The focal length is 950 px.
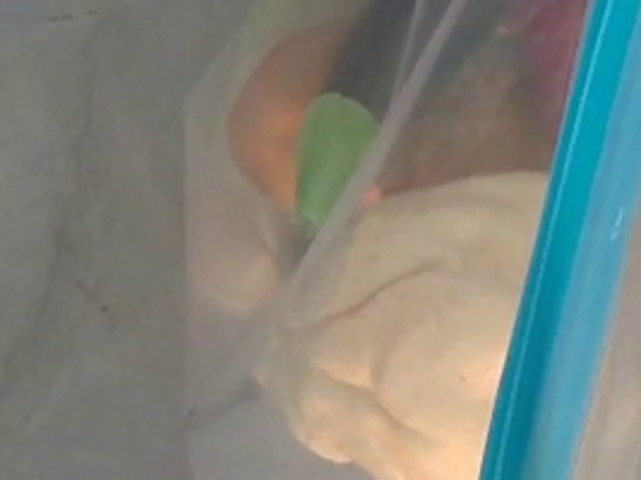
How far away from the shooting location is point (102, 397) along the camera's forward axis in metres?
0.355

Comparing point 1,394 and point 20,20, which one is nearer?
point 1,394

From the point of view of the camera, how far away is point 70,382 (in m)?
0.357

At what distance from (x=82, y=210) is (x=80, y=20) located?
2.97 inches

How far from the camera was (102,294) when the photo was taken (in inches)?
14.40

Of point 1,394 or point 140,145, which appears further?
point 140,145

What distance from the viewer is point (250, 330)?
1.187ft

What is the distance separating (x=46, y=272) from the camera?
368mm

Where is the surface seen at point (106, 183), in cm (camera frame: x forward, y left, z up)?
(37.7, 7.8, 2.0)

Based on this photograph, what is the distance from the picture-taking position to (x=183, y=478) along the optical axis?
0.347m

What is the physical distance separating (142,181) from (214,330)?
63 mm

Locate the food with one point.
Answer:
[394,351]

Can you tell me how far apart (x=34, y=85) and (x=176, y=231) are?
7.8cm

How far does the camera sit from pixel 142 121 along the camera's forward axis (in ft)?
1.259

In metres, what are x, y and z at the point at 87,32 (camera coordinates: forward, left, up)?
(0.394, 0.087, 0.078)

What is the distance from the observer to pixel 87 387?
35.6 centimetres

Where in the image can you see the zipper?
(562, 270)

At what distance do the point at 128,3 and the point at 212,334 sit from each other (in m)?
0.135
